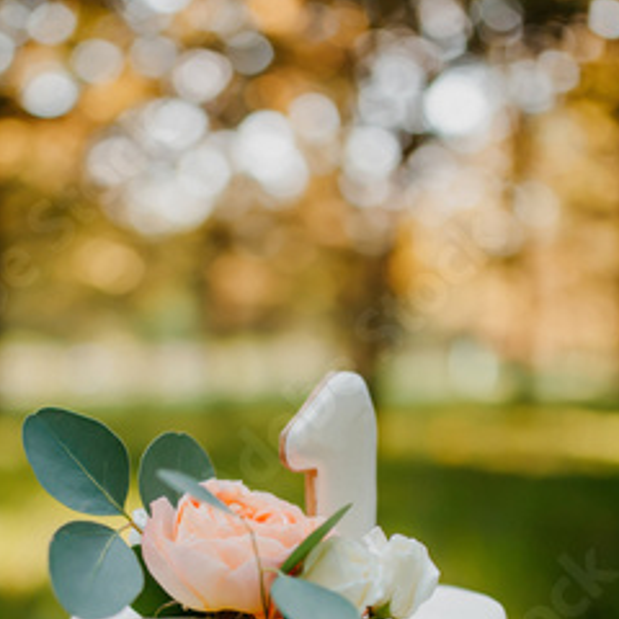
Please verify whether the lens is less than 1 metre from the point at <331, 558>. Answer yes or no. yes
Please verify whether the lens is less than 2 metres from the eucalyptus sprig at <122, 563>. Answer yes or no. yes
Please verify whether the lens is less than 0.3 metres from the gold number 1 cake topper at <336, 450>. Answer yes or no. no
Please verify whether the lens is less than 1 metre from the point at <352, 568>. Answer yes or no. yes
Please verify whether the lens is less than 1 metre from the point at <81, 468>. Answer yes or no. yes
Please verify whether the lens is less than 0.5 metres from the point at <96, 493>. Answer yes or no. no
